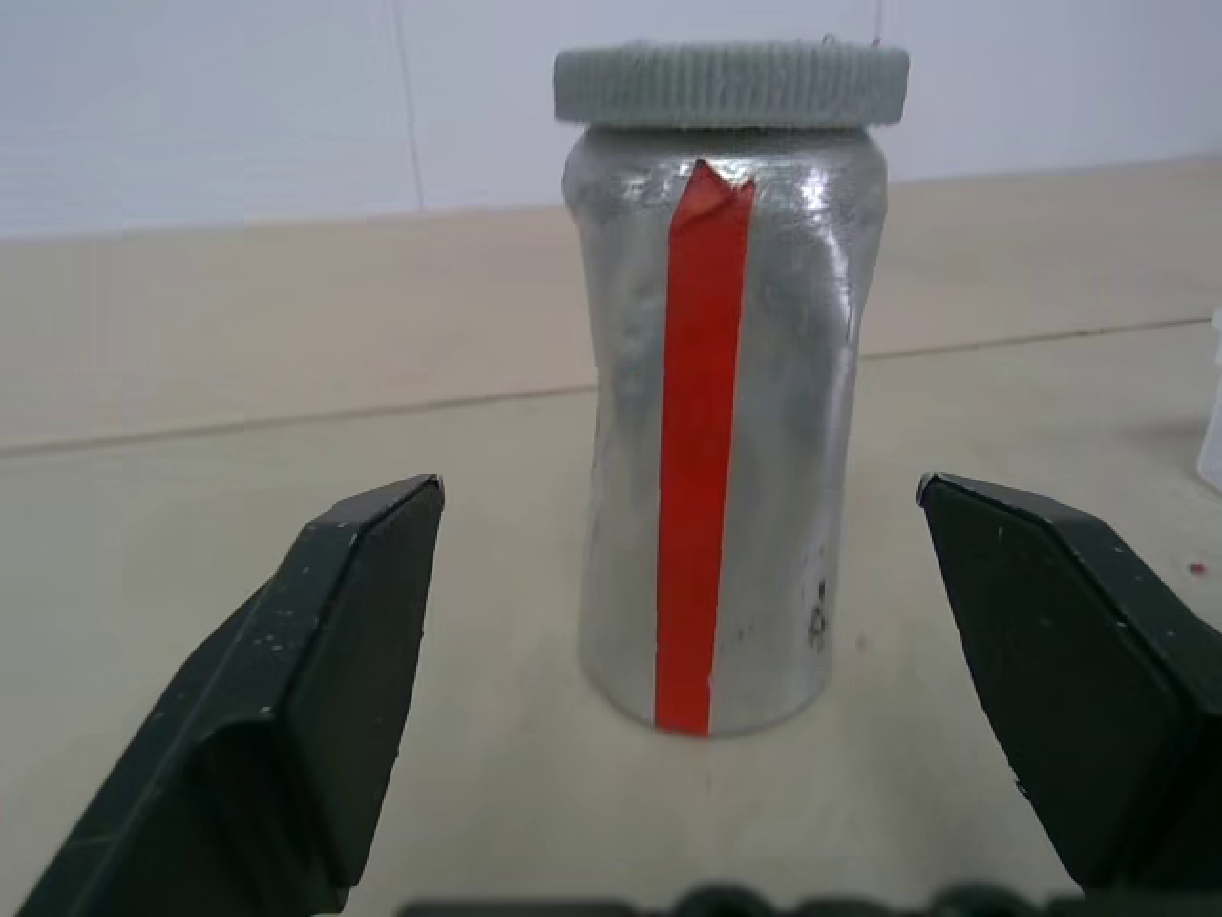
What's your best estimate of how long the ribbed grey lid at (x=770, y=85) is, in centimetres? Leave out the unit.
4.5

